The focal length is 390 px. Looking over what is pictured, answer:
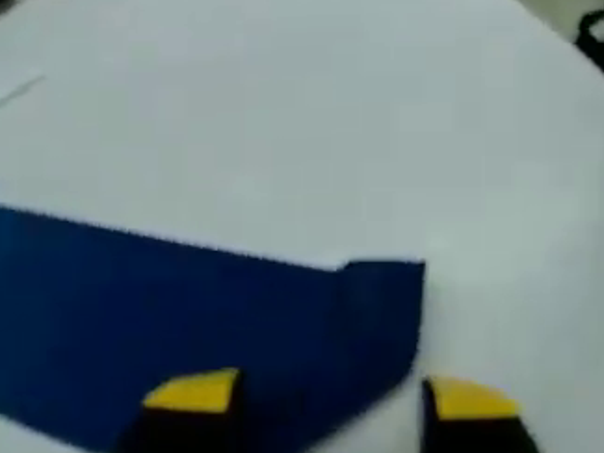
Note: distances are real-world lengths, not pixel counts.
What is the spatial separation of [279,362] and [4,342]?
0.166 meters

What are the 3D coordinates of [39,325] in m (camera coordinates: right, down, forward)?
(-0.141, 0.056, 0.170)

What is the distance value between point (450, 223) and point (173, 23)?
1.027 feet

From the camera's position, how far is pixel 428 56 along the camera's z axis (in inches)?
8.66

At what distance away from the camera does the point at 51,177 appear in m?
0.235

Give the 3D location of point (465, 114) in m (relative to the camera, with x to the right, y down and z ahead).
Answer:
(0.087, -0.059, 0.189)

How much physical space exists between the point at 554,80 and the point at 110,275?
276mm

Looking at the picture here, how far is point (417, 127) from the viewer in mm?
190

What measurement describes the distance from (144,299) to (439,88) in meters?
0.192

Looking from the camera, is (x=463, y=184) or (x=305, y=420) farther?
(x=463, y=184)

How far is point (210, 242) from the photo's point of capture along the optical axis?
0.178 metres

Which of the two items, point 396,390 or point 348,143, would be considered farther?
point 348,143

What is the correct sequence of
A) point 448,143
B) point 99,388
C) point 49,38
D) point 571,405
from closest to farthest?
point 571,405 → point 99,388 → point 448,143 → point 49,38

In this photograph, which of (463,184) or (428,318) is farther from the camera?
(463,184)

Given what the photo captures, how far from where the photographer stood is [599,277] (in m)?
0.128

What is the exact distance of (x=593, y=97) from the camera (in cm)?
17.7

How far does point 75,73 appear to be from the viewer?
1.038ft

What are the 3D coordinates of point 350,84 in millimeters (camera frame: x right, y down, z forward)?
(28, -84, 218)

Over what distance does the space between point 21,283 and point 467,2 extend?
14.63 inches

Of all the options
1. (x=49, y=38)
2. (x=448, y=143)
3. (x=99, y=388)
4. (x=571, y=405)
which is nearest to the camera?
(x=571, y=405)

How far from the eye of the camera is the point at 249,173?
0.196 meters

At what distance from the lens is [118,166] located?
22.2 cm

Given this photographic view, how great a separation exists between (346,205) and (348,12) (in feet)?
0.595
